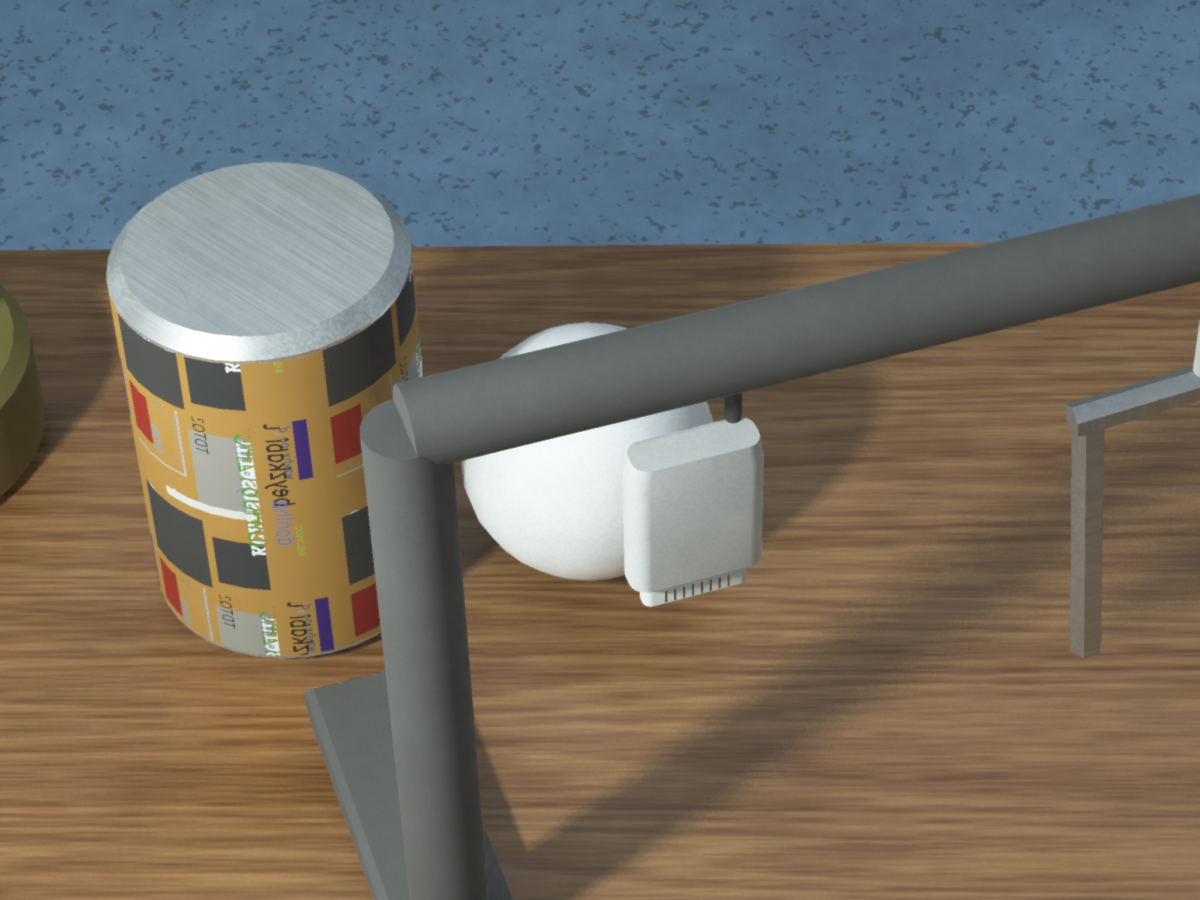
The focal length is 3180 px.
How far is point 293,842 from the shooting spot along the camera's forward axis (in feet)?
2.539

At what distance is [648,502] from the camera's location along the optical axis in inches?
25.97

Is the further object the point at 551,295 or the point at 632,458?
the point at 551,295

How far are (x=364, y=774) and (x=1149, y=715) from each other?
0.646 ft

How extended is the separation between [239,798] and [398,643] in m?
0.132

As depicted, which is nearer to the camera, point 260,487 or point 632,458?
point 632,458

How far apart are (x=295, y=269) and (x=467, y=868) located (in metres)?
0.150

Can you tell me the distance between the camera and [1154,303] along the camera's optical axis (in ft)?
2.989

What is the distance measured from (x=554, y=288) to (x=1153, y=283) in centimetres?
28.8

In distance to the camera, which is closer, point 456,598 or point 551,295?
point 456,598

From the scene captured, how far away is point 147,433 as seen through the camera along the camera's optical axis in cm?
77.9

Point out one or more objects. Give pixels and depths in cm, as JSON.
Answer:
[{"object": "plug", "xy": [693, 510], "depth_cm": 66.6}]

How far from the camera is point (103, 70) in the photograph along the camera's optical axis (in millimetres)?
2144

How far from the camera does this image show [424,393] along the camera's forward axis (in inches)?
24.86

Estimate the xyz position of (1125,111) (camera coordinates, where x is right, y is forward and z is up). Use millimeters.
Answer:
(344, 2081, 222)

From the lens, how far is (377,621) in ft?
2.675

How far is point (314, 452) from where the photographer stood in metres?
0.767

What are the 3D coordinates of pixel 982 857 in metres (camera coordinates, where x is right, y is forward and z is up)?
(0.092, 0.765, -0.098)
